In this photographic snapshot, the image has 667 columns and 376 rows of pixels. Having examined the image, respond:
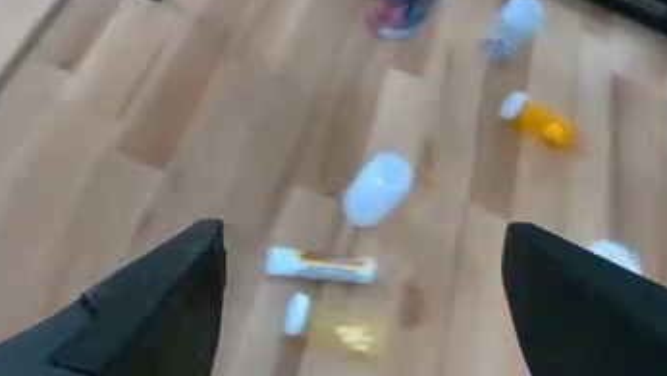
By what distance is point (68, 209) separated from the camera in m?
0.402

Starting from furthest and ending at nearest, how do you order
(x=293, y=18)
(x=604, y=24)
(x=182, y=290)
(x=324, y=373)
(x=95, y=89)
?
(x=604, y=24) → (x=293, y=18) → (x=95, y=89) → (x=324, y=373) → (x=182, y=290)

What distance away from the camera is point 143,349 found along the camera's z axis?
0.226 feet

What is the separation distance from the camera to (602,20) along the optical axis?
25.99 inches

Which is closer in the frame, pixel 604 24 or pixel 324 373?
pixel 324 373

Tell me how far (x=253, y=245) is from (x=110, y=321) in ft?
1.197

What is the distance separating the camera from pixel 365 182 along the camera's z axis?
43.1 centimetres

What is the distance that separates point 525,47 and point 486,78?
6.8 centimetres

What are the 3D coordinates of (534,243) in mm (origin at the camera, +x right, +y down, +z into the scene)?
(30, 8, 96)

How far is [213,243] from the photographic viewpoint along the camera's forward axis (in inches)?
3.79

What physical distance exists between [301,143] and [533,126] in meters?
0.213

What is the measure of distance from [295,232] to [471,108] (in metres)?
0.205

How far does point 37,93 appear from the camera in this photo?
42.9 cm

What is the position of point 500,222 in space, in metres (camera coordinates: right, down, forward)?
(0.133, 0.027, 0.504)

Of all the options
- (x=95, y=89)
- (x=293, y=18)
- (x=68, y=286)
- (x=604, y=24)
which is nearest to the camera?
(x=68, y=286)

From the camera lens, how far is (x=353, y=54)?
1.749 ft

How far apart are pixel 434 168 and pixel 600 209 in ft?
0.510

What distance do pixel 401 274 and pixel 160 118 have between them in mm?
208

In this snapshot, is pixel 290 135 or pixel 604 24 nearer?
pixel 290 135

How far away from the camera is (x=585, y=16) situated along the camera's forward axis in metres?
0.654

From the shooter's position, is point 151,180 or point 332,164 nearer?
point 151,180

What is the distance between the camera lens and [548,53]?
61.1 cm

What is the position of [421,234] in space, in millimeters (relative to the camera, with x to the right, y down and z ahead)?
(66, 34, 477)
